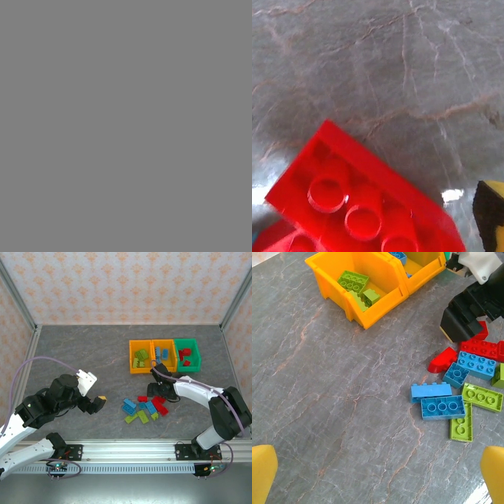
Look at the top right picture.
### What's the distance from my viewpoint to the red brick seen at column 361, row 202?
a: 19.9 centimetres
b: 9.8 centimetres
b

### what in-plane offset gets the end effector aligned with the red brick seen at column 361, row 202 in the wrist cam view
Right by 0.4 centimetres and down by 0.6 centimetres.

